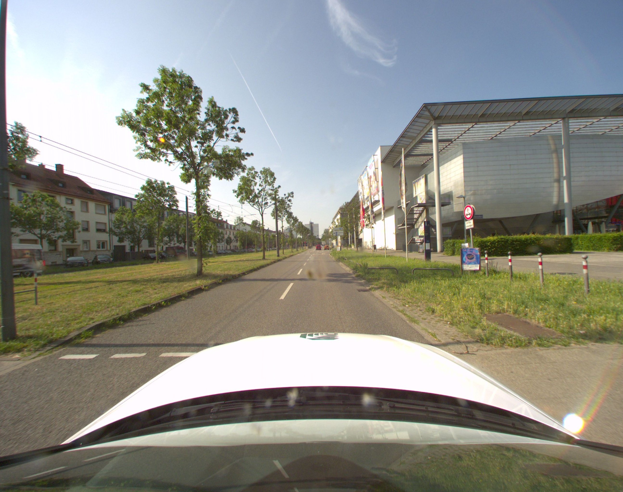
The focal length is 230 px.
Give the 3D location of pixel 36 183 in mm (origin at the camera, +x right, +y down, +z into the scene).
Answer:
(-38396, -8319, 32015)

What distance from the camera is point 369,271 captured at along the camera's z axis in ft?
38.3

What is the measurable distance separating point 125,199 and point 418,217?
5442 centimetres

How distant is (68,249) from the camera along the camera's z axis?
3483 cm

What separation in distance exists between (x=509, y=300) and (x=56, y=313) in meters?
10.3

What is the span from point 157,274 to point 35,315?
29.4 ft

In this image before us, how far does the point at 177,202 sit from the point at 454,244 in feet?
93.8

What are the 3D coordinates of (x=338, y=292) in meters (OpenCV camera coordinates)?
(0.75, 1.56, 7.76)

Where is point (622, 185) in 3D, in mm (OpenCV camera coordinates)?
(39244, -7511, 29871)

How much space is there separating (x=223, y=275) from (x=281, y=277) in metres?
2.78

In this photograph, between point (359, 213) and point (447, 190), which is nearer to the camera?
point (447, 190)

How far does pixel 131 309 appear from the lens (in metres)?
5.01

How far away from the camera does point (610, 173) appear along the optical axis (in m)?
29.7

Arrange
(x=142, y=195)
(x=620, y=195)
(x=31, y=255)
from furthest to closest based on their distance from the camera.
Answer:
(x=620, y=195)
(x=142, y=195)
(x=31, y=255)

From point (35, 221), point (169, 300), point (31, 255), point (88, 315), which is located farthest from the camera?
point (35, 221)

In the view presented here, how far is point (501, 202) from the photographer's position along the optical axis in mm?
29382

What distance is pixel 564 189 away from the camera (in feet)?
94.8

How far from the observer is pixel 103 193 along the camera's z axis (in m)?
46.2

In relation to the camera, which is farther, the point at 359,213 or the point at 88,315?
the point at 359,213

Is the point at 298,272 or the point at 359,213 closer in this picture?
the point at 298,272

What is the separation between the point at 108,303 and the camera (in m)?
6.18

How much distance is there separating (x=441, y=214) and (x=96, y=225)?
53841mm

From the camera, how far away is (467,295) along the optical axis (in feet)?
19.3
